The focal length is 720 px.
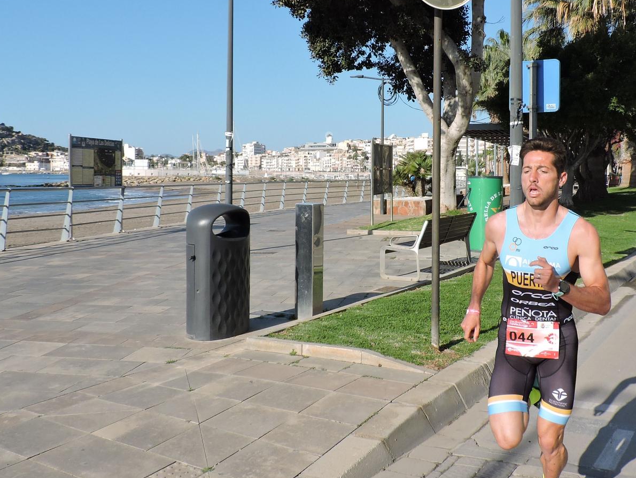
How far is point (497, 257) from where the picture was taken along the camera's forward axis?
12.7ft

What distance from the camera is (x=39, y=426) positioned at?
4.60 m

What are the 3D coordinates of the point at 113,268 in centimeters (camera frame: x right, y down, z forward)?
(-327, 46, 1203)

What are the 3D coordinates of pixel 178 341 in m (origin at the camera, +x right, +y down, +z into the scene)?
(-1.25, 0.92, 6.75)

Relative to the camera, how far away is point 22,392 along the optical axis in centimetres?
531

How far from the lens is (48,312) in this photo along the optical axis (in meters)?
8.35

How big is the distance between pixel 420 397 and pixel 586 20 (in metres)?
28.9

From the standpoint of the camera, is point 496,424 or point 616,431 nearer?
point 496,424

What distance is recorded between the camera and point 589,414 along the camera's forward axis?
4919mm

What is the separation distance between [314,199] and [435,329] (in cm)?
2654

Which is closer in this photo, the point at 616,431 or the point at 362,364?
the point at 616,431

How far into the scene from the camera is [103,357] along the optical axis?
6.24 m

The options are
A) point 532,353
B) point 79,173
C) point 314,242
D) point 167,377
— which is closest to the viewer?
point 532,353

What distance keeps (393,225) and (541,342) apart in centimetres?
1565

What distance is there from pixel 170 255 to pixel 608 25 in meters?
23.8

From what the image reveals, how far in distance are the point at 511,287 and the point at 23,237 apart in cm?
2372

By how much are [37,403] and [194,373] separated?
3.61 ft

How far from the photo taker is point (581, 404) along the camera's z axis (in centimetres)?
516

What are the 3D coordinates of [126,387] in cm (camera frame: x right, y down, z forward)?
(-134, 105, 534)

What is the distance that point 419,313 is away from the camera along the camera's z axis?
7.52 m

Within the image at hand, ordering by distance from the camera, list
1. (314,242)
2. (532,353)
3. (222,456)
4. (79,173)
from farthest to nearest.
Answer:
(79,173), (314,242), (222,456), (532,353)

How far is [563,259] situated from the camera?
3.11 m

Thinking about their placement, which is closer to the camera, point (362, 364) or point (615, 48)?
point (362, 364)
